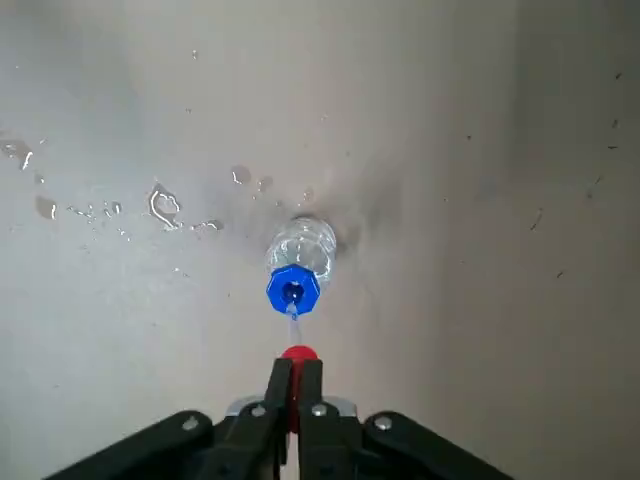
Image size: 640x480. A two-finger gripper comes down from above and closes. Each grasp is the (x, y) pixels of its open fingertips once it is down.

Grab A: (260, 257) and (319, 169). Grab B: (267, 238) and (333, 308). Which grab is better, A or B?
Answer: B

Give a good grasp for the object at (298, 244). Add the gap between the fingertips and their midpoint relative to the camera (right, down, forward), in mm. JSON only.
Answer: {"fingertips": [[262, 257], [336, 282]], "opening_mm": 58, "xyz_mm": [-16, 21, 286]}

